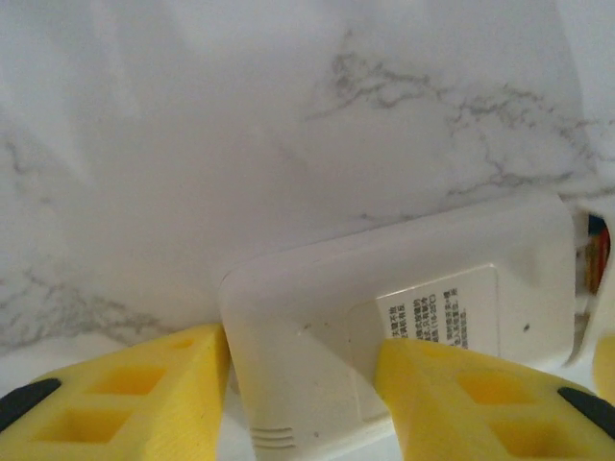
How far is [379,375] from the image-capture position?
0.291ft

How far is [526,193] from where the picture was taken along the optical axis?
0.376 feet

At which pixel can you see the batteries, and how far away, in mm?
(597,255), 112 mm

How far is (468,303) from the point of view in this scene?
0.093 m

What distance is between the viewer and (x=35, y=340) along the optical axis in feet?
0.264

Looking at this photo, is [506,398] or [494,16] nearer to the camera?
[506,398]

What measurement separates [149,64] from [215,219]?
0.116 feet

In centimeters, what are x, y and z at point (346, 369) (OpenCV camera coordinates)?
(0.9, 3.2, 8.6)

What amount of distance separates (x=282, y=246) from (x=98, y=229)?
4.1 centimetres

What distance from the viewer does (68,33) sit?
0.072 m

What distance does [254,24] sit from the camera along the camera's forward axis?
82 mm

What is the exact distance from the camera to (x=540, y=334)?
10.1 centimetres

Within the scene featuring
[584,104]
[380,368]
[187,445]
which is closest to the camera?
[187,445]

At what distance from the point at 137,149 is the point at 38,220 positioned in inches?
0.97

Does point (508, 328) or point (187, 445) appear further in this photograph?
point (508, 328)

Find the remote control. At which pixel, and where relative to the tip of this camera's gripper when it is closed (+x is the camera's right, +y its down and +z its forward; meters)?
(423, 258), offset (0.026, -0.023, -0.007)

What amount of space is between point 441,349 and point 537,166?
7.1cm

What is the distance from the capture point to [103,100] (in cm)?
7.6

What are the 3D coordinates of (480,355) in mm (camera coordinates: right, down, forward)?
(35, 26, 76)
